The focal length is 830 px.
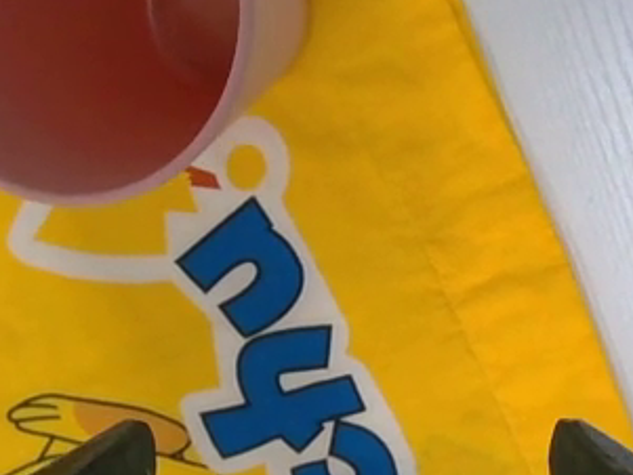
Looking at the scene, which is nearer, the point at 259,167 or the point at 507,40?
the point at 507,40

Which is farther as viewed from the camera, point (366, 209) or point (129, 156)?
point (366, 209)

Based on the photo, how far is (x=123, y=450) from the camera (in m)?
0.129

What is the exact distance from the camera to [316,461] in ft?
1.102

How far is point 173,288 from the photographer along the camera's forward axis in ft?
1.077

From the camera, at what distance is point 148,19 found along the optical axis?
11.82 inches

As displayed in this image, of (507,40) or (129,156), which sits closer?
(129,156)

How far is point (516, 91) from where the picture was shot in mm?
287

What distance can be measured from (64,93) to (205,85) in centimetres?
7.6

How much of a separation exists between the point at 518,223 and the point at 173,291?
0.445 feet

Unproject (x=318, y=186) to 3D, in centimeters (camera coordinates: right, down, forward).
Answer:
(0.1, -1.8, 30.6)

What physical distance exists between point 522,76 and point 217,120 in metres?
0.141

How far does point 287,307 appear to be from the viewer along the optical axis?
0.320m

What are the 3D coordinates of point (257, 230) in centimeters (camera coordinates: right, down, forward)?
(-2.2, -0.2, 31.3)

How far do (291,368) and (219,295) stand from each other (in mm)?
40

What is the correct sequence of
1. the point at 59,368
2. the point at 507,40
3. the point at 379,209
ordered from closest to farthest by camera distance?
1. the point at 507,40
2. the point at 379,209
3. the point at 59,368

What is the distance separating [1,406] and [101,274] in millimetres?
80

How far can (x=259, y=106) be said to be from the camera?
0.303 m

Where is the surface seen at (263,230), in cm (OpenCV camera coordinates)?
(-1.9, -0.2, 31.3)

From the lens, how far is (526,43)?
28.2cm

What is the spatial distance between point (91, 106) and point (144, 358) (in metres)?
0.129

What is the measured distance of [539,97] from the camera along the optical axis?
0.936ft

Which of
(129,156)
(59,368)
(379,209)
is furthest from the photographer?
(59,368)
